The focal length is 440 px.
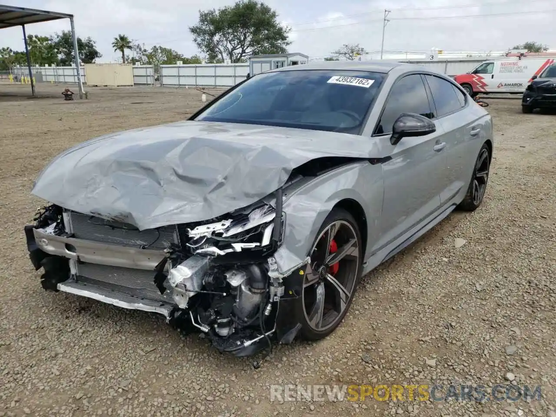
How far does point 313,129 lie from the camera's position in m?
3.08

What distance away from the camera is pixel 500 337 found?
8.90 feet

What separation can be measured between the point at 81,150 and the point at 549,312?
3.34m

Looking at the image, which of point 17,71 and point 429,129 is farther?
point 17,71

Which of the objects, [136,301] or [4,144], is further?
[4,144]

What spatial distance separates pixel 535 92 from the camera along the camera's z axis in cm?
1529

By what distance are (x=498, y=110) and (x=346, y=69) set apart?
15880 mm

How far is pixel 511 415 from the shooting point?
2.11m

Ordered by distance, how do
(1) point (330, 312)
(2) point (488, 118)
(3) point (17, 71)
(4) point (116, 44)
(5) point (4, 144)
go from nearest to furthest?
(1) point (330, 312), (2) point (488, 118), (5) point (4, 144), (3) point (17, 71), (4) point (116, 44)

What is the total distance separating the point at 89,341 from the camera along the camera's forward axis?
263cm

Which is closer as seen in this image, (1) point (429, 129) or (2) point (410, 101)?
(1) point (429, 129)

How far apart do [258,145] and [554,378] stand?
6.78ft

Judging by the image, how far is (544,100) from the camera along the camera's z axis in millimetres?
15188

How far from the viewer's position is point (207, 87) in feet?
123

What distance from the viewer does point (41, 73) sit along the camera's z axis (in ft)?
171

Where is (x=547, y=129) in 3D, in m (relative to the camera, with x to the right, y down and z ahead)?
(7.32, -2.14, 11.90)

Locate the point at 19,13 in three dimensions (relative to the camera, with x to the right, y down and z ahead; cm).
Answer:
(-1233, -933, 2091)

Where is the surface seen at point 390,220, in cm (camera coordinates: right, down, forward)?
(81, 9, 314)

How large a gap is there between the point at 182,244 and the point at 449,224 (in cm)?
339

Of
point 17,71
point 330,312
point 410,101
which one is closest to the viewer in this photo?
point 330,312

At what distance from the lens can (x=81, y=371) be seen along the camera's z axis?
2383mm

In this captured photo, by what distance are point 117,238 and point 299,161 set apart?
1121 mm

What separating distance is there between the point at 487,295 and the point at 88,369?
107 inches
